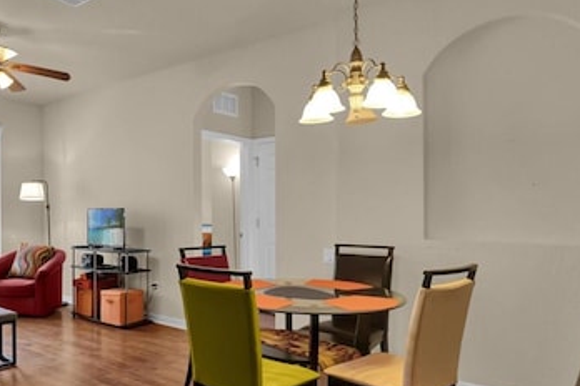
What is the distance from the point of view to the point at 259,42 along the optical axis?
15.1ft

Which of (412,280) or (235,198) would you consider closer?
(412,280)

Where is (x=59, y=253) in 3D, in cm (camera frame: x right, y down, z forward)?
(-277, 73, 557)

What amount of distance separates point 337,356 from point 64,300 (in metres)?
4.68

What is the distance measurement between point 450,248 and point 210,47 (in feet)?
9.00

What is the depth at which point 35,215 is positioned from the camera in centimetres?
650

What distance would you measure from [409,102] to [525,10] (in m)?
1.43

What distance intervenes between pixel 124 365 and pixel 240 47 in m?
3.02

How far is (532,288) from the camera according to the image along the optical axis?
11.3 feet

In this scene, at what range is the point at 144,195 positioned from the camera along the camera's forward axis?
5.50 m

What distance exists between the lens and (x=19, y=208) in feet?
20.7

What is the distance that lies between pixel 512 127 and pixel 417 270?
1124mm

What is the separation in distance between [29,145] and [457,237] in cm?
553

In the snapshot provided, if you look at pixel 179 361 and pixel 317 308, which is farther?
pixel 179 361

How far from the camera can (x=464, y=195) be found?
3781 mm

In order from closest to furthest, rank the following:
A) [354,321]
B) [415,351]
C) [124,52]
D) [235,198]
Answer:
[415,351] < [354,321] < [124,52] < [235,198]

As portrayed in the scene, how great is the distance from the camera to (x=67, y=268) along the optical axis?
616 cm

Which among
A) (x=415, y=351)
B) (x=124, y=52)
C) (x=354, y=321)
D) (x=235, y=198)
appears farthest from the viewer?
(x=235, y=198)

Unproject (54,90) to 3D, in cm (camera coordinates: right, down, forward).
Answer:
(-296, -129, 590)

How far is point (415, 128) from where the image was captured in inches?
150

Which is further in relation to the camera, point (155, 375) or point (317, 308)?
point (155, 375)

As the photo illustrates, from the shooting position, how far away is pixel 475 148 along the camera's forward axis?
3.75 meters

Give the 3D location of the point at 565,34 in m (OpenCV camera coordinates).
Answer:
(1.64, -0.97, 3.51)
